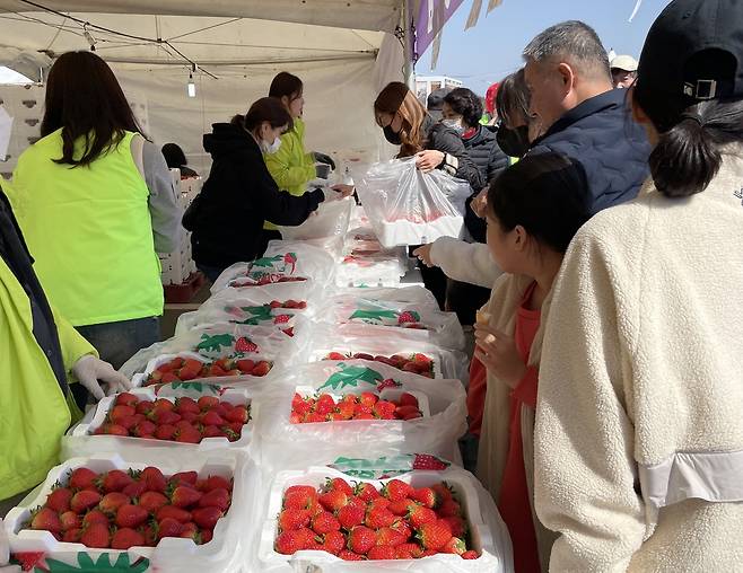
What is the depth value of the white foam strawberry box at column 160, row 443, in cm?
The white foam strawberry box at column 160, row 443 sits about 214.7 cm away.
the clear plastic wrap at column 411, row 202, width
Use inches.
I'd put it at 15.8 in.
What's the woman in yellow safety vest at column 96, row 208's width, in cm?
I'd put it at 40.9 cm.
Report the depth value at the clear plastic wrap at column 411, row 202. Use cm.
Somewhere near 372.3 cm.
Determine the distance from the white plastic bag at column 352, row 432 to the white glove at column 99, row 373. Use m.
I get 0.613 m.
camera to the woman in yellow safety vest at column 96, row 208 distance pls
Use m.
2.591 m or so.
